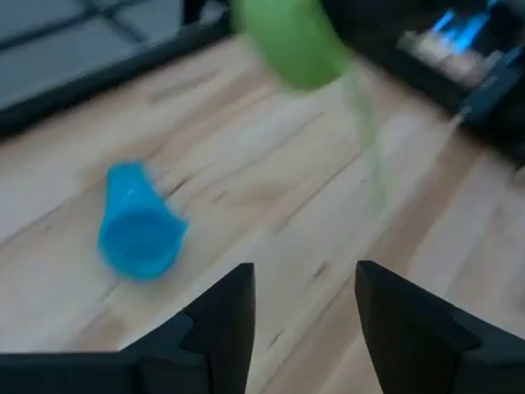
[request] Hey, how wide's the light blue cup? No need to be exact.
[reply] The real-world width of the light blue cup is close to 69 millimeters.
